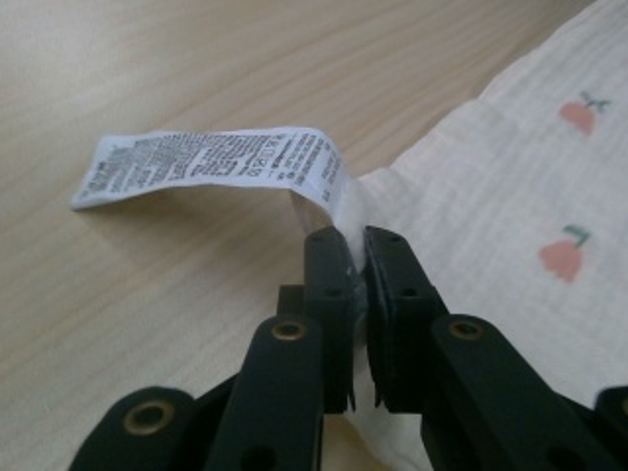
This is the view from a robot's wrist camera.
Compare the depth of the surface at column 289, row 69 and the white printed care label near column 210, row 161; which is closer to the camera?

the white printed care label near column 210, row 161

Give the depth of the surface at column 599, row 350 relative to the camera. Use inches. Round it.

5 inches

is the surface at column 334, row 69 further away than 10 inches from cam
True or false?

false

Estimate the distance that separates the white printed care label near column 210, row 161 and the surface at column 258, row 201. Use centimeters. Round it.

4 centimeters

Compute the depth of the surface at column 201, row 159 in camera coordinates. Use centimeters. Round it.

11 centimeters

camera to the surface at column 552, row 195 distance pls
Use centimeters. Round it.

17 centimeters

